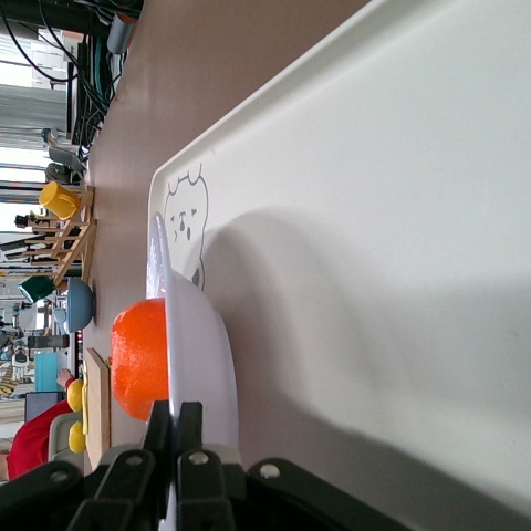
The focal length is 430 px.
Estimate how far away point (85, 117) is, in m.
0.975
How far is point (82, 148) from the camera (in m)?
1.147
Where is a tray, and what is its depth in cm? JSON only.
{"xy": [381, 221], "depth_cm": 14.1}
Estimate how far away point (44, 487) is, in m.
0.104
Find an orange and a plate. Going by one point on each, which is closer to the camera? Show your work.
Orange: pixel (141, 361), depth ≈ 21.7 cm
Plate: pixel (206, 332), depth ≈ 19.2 cm
Comparison: 19.2 < 21.7
Closer to the camera: plate
